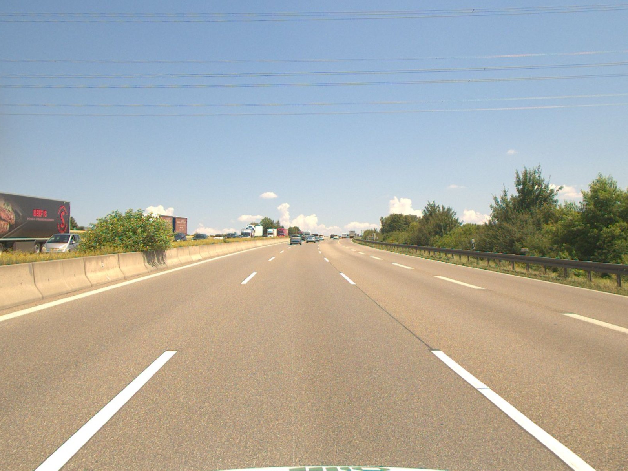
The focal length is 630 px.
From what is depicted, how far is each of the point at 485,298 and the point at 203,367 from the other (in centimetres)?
1041

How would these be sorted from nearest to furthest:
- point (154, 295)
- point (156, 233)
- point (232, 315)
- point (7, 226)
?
point (232, 315) < point (154, 295) < point (156, 233) < point (7, 226)

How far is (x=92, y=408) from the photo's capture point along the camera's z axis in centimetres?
559

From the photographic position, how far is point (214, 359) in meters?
7.84

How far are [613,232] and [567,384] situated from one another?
24.0 meters

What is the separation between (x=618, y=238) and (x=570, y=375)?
23.5m

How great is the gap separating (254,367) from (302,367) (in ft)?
1.83

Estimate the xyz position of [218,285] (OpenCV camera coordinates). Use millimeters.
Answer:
(-2875, 1440, 19050)

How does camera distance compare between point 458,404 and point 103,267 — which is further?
point 103,267

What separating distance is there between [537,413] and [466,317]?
675 centimetres

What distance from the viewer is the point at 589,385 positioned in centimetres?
678

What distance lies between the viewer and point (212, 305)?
1381 centimetres

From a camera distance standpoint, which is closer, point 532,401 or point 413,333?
point 532,401

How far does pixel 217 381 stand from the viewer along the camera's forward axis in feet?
21.7

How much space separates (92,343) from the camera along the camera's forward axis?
878 centimetres

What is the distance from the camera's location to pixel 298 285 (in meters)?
19.3

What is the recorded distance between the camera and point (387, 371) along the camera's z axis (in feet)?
23.8

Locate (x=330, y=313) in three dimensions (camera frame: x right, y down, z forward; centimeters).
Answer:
(33, 148, 1269)

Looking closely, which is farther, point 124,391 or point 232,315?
point 232,315

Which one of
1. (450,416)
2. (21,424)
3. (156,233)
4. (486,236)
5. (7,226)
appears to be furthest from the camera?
(486,236)

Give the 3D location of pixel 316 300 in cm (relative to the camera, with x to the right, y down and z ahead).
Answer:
(6, 147, 1510)

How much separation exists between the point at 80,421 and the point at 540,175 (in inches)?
1623

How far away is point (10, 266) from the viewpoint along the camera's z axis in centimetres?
1320
